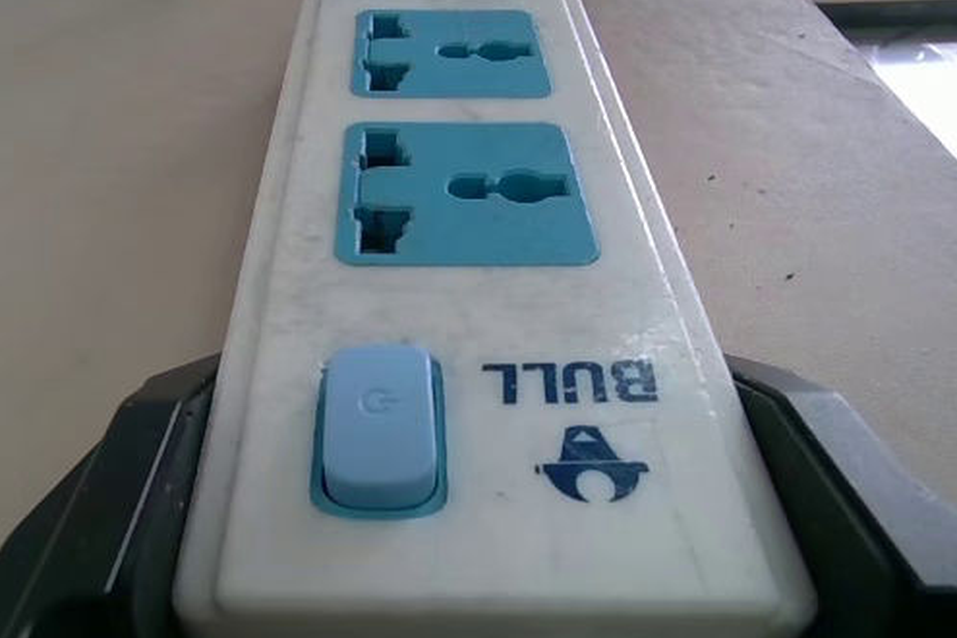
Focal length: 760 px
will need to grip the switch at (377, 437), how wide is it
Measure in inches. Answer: 0.4
